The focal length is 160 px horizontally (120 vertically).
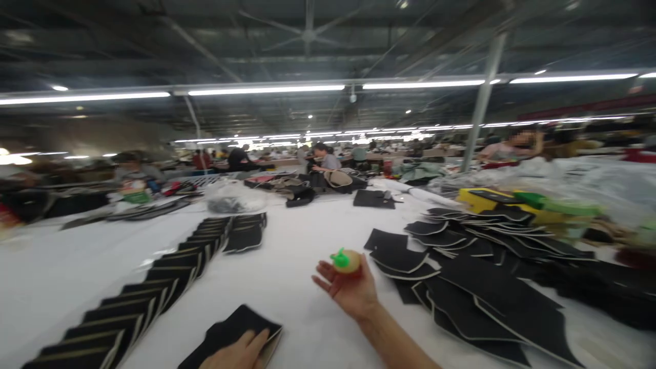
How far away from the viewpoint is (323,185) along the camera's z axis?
3.611ft

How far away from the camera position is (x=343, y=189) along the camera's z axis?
1.14 m

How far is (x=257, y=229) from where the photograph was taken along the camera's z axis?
65.2cm

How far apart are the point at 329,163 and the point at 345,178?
3.417 ft

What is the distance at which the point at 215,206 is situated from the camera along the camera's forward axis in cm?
93.6

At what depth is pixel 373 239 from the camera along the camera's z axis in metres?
0.57

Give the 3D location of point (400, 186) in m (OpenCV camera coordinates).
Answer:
(0.548, -0.005, 1.161)

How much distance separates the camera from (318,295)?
14.54 inches

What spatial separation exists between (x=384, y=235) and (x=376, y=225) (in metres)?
0.11

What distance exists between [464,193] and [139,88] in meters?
2.23

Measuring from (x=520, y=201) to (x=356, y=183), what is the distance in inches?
34.88

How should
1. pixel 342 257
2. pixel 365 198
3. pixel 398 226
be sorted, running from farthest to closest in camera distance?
pixel 365 198
pixel 398 226
pixel 342 257

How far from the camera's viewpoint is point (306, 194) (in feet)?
3.45

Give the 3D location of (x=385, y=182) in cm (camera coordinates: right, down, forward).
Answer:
(48.1, -4.6, 127.6)

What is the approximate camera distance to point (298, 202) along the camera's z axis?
95.8cm

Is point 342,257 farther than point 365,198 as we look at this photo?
No

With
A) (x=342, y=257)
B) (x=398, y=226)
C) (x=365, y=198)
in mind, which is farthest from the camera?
(x=365, y=198)

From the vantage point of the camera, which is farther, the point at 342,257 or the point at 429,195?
the point at 429,195

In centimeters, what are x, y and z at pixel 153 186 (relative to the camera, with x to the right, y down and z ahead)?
(-157.9, -0.8, 146.6)

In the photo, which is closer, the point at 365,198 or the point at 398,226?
the point at 398,226

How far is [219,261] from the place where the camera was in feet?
1.66

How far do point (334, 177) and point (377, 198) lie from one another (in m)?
0.38

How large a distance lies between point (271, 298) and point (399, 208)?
72.6 cm
